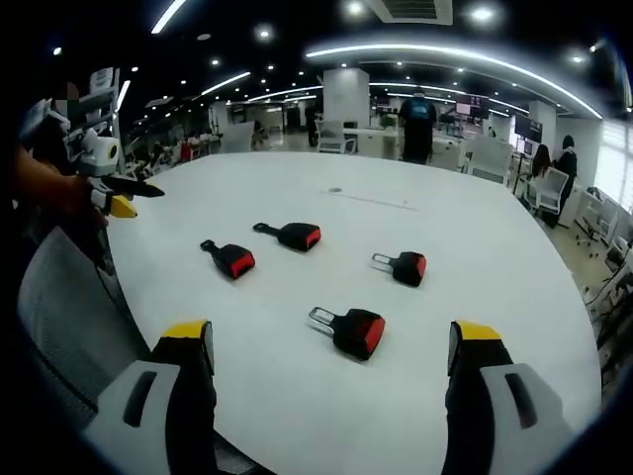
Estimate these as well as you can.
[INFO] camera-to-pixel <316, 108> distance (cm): 487.0
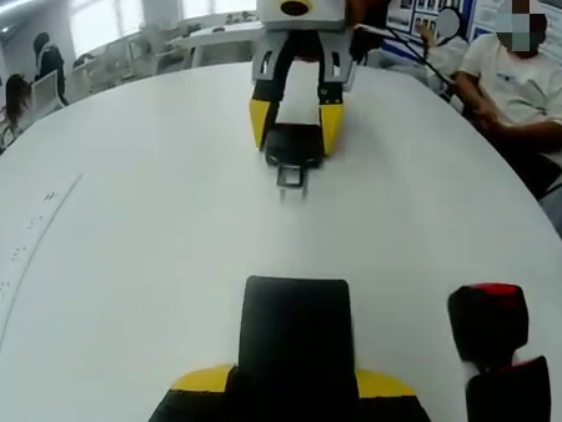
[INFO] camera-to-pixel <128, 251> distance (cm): 17.1
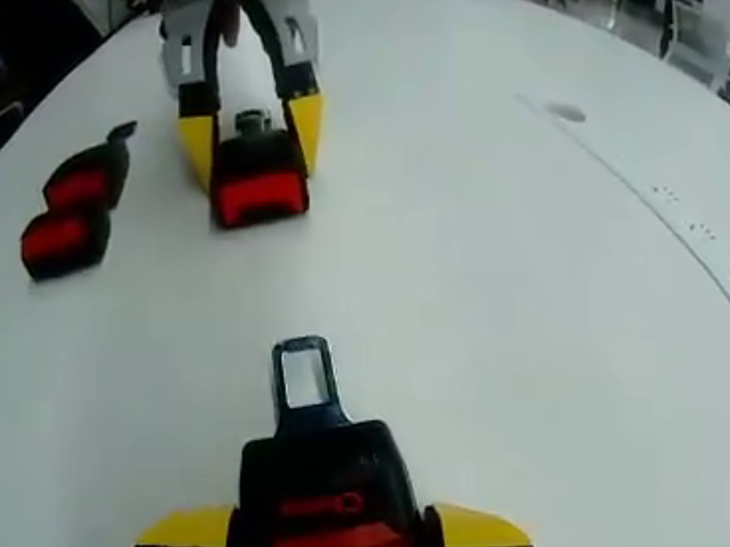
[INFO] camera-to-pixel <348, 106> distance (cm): 34.2
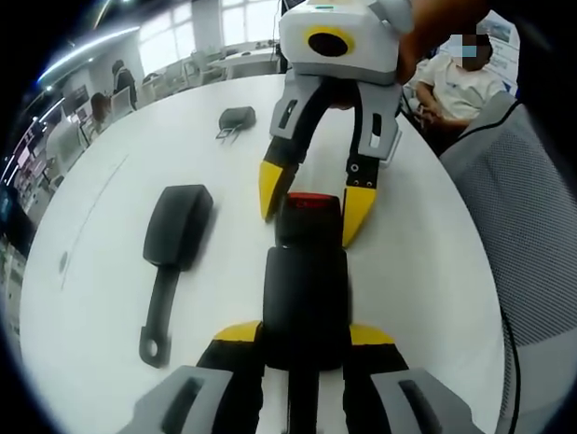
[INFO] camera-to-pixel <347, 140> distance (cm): 25.3
